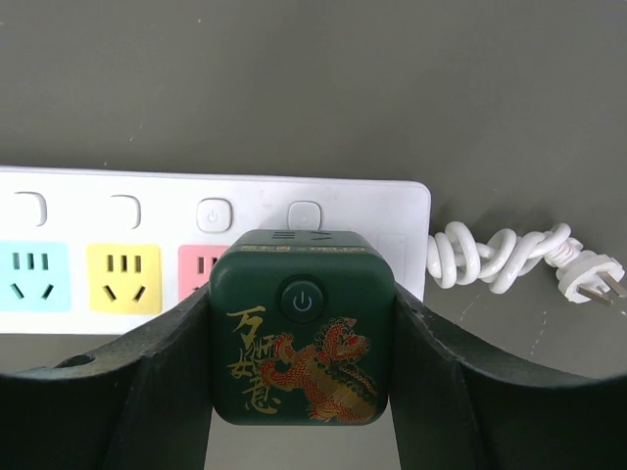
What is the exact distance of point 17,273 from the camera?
0.561 feet

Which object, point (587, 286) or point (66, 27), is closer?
point (66, 27)

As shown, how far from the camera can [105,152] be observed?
0.634 ft

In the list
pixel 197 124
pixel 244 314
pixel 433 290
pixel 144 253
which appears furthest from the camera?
pixel 433 290

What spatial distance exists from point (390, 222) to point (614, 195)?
0.138m

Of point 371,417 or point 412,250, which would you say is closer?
point 371,417

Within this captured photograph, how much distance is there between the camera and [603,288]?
21.5cm

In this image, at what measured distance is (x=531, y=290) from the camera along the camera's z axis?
0.220 meters

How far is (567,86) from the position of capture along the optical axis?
20.3 centimetres

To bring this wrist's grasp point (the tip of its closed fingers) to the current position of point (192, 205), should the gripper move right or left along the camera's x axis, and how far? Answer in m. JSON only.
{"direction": "left", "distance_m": 0.050}

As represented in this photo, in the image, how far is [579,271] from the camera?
20.4cm

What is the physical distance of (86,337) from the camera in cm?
20.6

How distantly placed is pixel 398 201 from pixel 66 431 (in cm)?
15.8

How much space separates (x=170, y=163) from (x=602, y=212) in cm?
24.0

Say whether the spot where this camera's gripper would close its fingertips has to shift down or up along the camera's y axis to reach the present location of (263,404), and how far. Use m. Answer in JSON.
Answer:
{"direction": "down", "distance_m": 0.031}

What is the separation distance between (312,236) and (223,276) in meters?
0.046

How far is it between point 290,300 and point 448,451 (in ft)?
0.180

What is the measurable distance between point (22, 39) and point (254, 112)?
0.115 m

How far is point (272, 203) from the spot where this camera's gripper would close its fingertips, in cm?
4.5

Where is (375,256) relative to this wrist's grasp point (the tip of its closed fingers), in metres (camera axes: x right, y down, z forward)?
(0.023, -0.015, -0.029)

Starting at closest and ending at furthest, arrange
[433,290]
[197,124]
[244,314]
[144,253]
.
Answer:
[244,314], [144,253], [197,124], [433,290]

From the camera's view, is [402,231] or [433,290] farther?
[433,290]

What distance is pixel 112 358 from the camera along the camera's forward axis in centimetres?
7.7

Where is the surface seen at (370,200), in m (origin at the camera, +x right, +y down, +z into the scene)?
(0.027, -0.018, 0.183)

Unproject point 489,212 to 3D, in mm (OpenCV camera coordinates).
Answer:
(97, -14, 211)

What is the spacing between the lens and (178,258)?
17.5cm

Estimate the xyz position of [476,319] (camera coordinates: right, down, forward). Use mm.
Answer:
(95, 47, 221)
